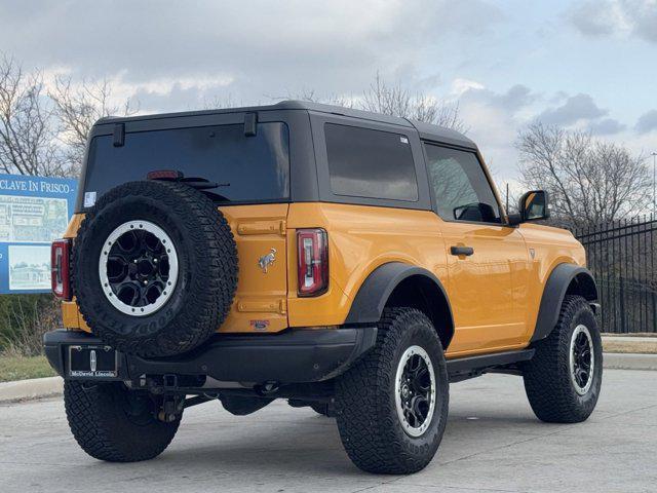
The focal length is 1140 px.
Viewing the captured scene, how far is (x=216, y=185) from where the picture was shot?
6578 mm

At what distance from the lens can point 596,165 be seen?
123 ft

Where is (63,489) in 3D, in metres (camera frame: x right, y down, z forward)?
(-1.51, 1.38, 6.45)

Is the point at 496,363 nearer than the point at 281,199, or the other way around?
the point at 281,199

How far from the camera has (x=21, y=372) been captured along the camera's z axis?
13.2m

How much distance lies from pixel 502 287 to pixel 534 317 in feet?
2.07

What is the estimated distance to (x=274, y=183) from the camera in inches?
253

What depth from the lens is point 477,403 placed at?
35.6 ft

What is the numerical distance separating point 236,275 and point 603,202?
32631mm

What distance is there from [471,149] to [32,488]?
4.03 metres

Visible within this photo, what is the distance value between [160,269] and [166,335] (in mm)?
371

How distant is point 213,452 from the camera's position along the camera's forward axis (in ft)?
26.0

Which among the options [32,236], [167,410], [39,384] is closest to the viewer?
[167,410]

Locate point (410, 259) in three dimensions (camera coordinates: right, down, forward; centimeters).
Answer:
(49, 8, 688)

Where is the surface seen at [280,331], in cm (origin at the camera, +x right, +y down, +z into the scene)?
(-26, 47, 624)

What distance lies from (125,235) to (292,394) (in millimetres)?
1330

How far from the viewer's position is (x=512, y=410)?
33.4 ft

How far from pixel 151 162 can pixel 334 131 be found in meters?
1.15

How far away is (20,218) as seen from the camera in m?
16.3

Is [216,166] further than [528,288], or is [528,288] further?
[528,288]

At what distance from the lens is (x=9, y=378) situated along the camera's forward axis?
1270 cm

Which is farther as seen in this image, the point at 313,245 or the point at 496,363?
the point at 496,363

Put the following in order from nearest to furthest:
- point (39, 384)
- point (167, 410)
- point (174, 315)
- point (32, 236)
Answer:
point (174, 315), point (167, 410), point (39, 384), point (32, 236)
